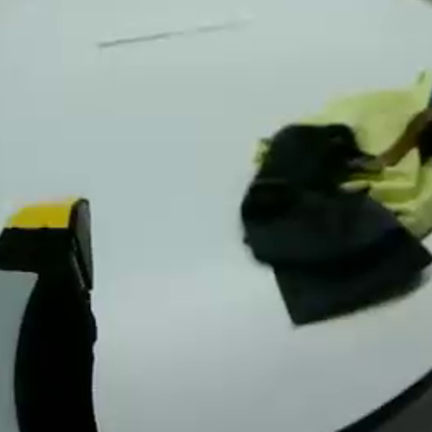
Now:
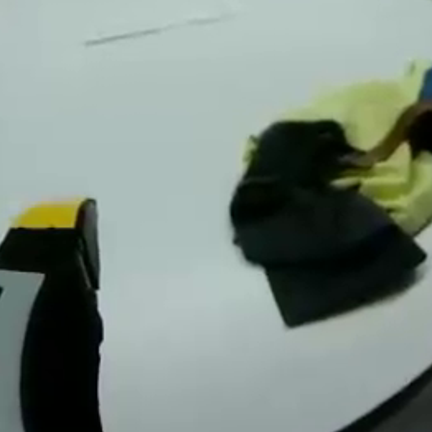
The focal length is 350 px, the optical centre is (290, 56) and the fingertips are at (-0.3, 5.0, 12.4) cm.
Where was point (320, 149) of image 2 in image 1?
[330, 152]
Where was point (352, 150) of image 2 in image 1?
[361, 154]
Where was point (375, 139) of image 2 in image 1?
[385, 144]
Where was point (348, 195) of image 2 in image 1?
[358, 198]
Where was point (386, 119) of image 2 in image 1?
[396, 125]
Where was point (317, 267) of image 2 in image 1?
[325, 268]
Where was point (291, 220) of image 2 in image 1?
[300, 221]
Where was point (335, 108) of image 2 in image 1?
[346, 113]
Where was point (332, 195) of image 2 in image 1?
[341, 197]
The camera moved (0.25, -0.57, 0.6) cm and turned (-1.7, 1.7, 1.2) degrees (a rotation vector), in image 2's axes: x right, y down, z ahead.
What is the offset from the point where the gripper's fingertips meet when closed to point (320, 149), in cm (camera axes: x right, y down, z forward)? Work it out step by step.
In image 1: (330, 152)
Lens distortion: small
Without the rotation = (330, 152) rotated by (1.7, -1.7, -1.2) degrees = (321, 140)
Disparity in y = 140 - 149 = -9 px, too small to triangulate
Depth by eye: about 28.9 cm
Right of the camera: about 2.6 cm
Down from the camera: about 7.9 cm
Offset = (right, down, depth) - fingertips = (2.6, 7.9, 28.9) - (-0.3, 5.0, 12.4) = (2.9, 2.9, 16.5) cm
Between the fingers? no
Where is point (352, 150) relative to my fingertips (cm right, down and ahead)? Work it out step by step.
In image 1: (361, 154)
Lens distortion: small
Without the rotation = (361, 154) rotated by (1.7, -1.7, -1.2) degrees = (352, 141)
Disparity in y = 141 - 150 = -9 px, too small to triangulate
Depth by eye: about 30.4 cm
Right of the camera: about 5.6 cm
Down from the camera: about 8.5 cm
Offset = (right, down, depth) - fingertips = (5.6, 8.5, 30.4) - (-0.3, 5.0, 12.4) = (5.9, 3.5, 18.0) cm
Between the fingers? no
